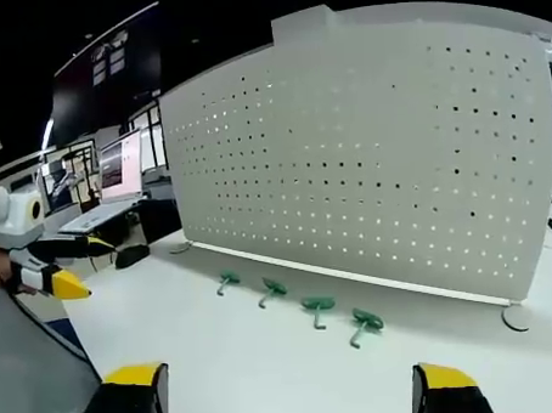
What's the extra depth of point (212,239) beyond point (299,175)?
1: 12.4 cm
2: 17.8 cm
2
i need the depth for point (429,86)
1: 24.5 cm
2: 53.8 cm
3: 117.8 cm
1
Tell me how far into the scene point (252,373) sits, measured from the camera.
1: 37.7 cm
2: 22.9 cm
2
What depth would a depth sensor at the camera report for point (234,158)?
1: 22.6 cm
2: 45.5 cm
2
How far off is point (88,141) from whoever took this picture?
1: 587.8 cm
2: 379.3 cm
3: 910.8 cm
2
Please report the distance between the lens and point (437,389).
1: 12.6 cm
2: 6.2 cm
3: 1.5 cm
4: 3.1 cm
2
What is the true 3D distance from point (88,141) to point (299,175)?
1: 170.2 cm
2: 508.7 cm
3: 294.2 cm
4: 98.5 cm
2
